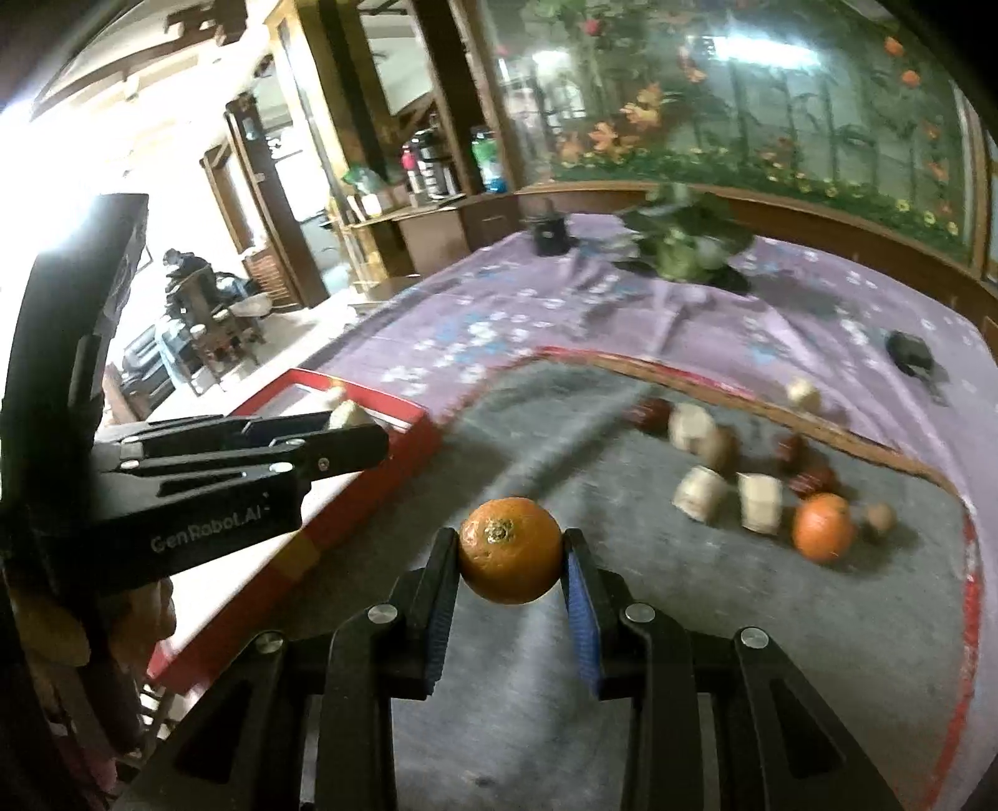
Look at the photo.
Question: Do you know how wide the orange at (511, 539) is?
Options: 0.014 metres | 0.030 metres | 0.006 metres
Answer: 0.030 metres

Question: The orange at (511, 539) is how far from the small brown round fruit at (653, 412)?
Options: 0.074 metres | 0.722 metres | 0.159 metres | 0.338 metres
Answer: 0.159 metres

Question: Find the distance between the orange at (511, 539) and the camera.
Options: 0.216 metres | 0.105 metres
Answer: 0.105 metres

Question: Along the viewing direction, how far away is the small brown round fruit at (653, 412)?
Options: 0.388 metres | 0.227 metres
Answer: 0.227 metres

